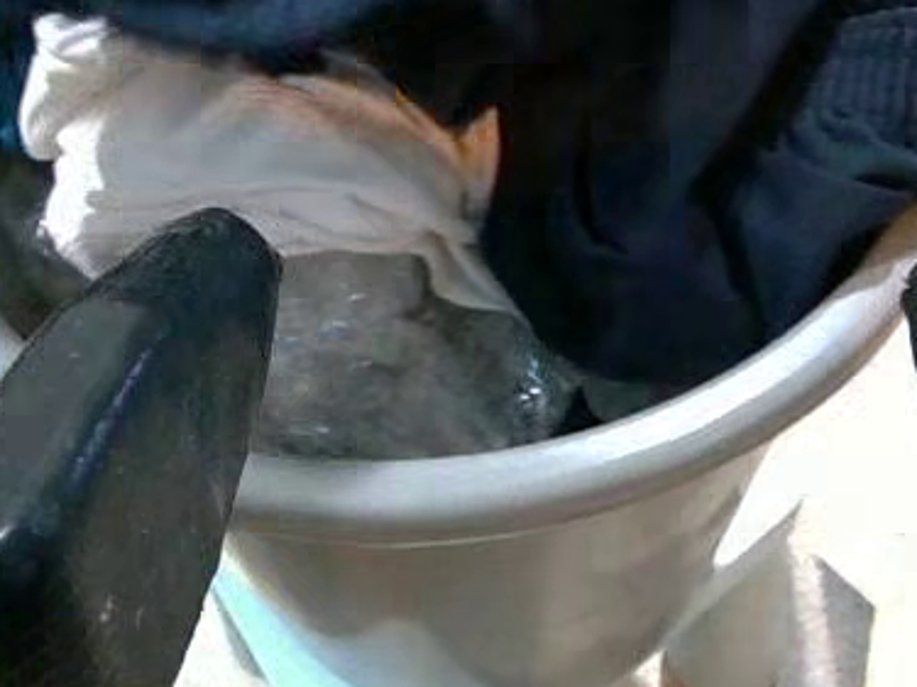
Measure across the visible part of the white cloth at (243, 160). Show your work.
True size ~ 12.9 cm
Edge pixels: (25, 141), (490, 182)
Size in the image = sqrt((490 - 25)**2 + (182 - 141)**2) = 467 px
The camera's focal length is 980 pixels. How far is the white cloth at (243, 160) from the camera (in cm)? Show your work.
Distance = focal length * true size / size in the image = 980 * 12.9 / 467 = 27.1 cm
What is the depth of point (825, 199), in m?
0.242
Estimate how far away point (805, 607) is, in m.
0.791
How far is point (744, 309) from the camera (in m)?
0.248
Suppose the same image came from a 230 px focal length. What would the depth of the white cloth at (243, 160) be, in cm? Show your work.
Distance = focal length * true size / size in the image = 230 * 12.9 / 467 = 6.4 cm
